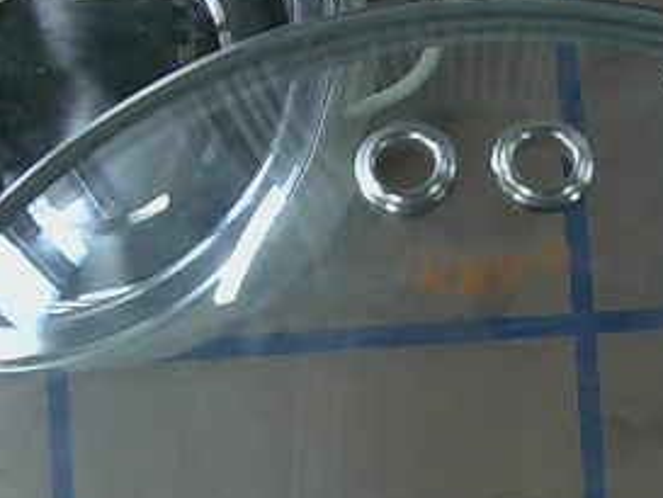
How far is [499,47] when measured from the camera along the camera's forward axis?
0.215m

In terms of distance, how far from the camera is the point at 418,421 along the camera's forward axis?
0.479m

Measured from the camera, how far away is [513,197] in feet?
0.775

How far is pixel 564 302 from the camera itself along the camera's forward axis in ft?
1.556

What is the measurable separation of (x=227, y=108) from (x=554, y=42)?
64 mm

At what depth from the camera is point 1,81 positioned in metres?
0.488

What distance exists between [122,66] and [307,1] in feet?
0.402

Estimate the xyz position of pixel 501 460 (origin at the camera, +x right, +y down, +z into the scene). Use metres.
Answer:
(0.073, 0.092, 0.479)

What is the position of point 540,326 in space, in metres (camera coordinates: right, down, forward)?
(0.090, 0.033, 0.476)

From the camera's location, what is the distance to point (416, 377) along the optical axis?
0.480m

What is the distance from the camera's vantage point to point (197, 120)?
0.219m

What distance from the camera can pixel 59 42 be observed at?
1.595 feet

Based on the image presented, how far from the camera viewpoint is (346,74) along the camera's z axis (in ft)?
0.720

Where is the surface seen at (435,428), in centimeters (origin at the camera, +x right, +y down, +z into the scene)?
(4.5, 7.7, 47.9)
